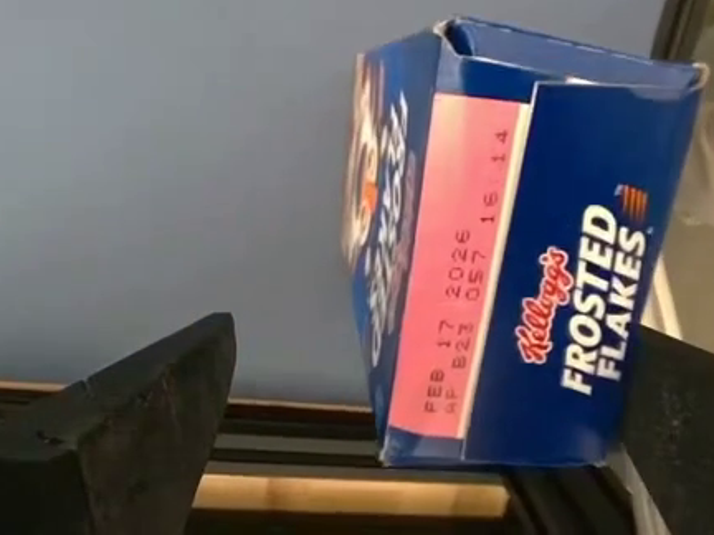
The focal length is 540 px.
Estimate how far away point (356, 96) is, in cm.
17.6
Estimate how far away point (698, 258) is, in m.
1.021
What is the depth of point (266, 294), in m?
0.197
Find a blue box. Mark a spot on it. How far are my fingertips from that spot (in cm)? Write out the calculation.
Where the fingertips would meet: at (416, 336), depth ≈ 11.0 cm
Blue box: at (521, 129), depth ≈ 7.1 cm
Ahead = object depth − fingertip depth = 7.1 − 11.0 = -3.9 cm
Right of the fingertips ≈ 1.0 cm
Down from the fingertips ≈ -3.4 cm
Straight-line distance = √(ahead² + right² + down²) = √((-3.9)² + 1.0² + (-3.4)²) = 5.3 cm
